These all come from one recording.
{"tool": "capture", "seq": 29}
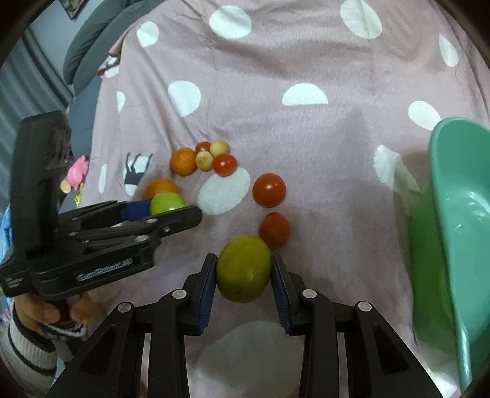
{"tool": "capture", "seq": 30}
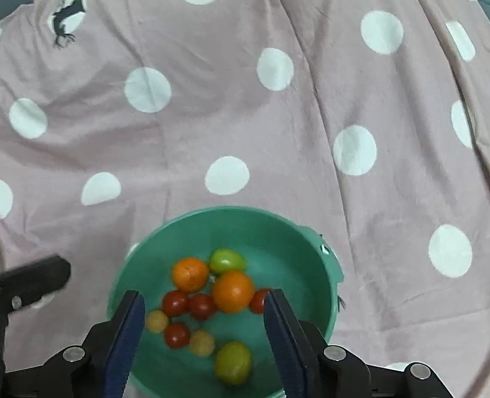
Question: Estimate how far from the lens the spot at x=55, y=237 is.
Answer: 404 mm

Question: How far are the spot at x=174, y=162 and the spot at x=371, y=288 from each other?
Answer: 342 mm

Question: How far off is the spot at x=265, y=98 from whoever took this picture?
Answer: 459 mm

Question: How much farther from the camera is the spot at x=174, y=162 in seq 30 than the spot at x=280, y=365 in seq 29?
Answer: 383 mm

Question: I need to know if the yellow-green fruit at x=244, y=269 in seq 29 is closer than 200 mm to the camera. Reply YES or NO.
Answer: YES

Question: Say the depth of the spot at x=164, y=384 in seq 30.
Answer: 223 mm

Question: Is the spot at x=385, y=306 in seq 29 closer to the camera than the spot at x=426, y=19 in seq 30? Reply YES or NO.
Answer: YES

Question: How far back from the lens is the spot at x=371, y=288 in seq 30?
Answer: 334 mm

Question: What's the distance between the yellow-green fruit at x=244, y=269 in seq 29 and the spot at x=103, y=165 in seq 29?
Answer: 449 mm

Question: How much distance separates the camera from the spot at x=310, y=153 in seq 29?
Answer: 190 mm

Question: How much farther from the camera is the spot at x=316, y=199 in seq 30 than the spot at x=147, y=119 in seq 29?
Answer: 150 mm

